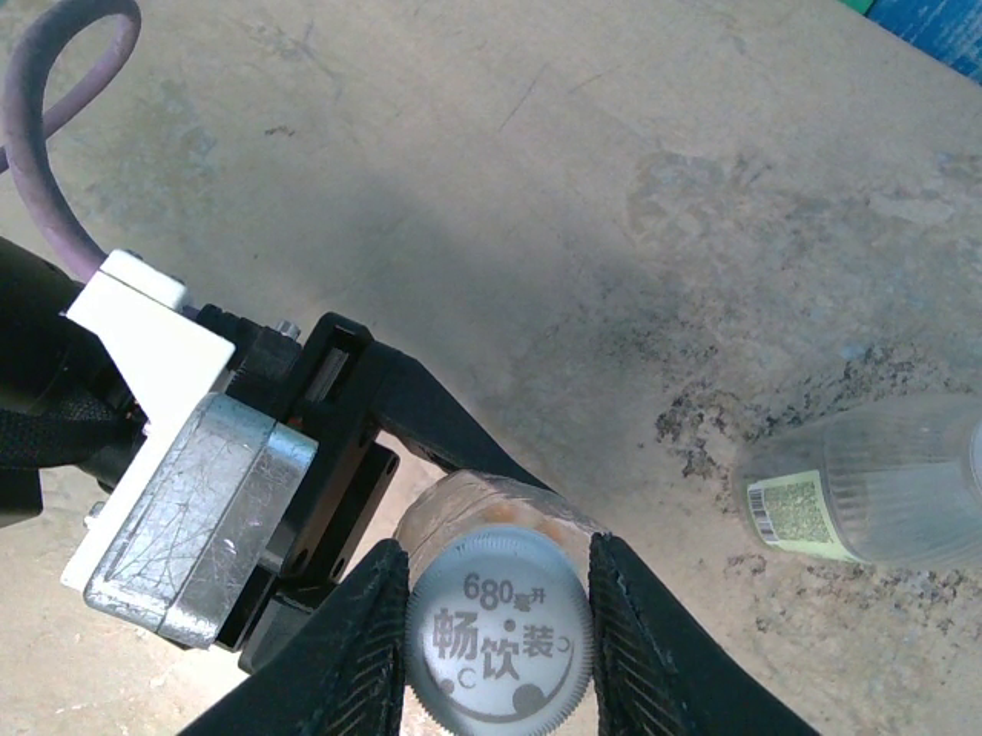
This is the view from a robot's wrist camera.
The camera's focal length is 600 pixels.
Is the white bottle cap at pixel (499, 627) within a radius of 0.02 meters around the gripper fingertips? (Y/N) Y
